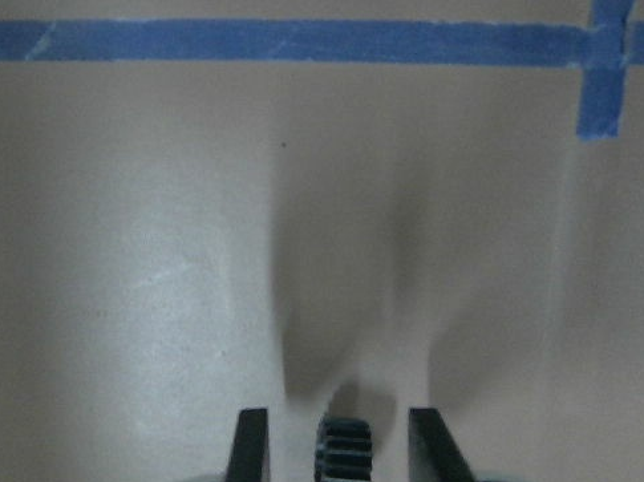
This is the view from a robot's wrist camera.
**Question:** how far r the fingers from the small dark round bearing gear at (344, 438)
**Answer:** 6 millimetres

